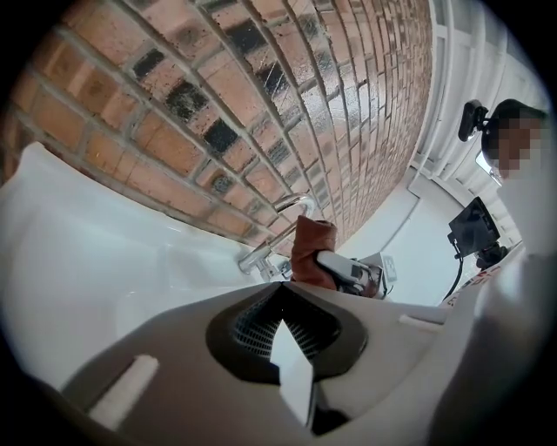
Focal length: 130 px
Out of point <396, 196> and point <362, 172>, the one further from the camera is point <396, 196>.
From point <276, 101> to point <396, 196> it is 72.0 inches.
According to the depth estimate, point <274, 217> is 15.1 inches from the camera.
